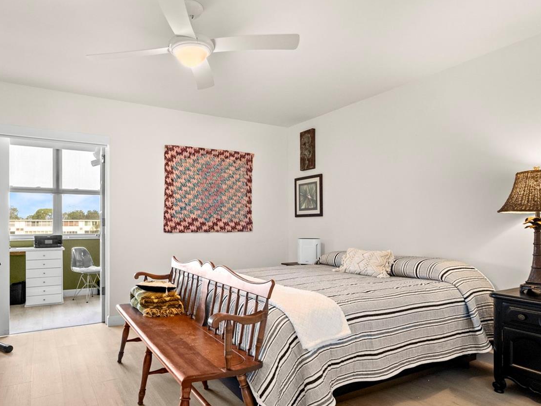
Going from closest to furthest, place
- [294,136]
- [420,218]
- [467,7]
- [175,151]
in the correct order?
[467,7]
[420,218]
[175,151]
[294,136]

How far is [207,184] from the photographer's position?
4845 millimetres

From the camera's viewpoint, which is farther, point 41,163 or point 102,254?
point 41,163

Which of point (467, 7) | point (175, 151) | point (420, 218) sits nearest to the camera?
point (467, 7)

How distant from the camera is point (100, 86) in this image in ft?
12.3

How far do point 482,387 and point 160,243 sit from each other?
11.4 feet

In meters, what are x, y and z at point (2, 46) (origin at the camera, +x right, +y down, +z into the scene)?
(-2.21, -1.29, 2.81)

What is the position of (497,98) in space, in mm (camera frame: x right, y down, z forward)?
(1911, -878, 3367)

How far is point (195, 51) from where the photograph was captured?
2340 millimetres

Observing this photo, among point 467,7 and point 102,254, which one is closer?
point 467,7

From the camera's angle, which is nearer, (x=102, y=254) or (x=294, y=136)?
(x=102, y=254)

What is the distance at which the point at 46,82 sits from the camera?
358 centimetres

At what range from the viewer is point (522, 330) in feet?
8.55

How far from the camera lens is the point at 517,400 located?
258 centimetres

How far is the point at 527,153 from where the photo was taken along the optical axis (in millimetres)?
3179

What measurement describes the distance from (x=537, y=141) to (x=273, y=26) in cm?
226

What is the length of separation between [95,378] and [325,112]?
404 centimetres

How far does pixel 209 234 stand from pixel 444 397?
3.19 m

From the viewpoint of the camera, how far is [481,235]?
338 centimetres

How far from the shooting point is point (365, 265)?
3.61m

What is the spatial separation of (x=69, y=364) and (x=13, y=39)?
8.85 ft

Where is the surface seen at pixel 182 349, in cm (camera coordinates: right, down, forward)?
(-50, 83, 196)

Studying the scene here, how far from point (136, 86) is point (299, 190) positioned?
2.65 metres
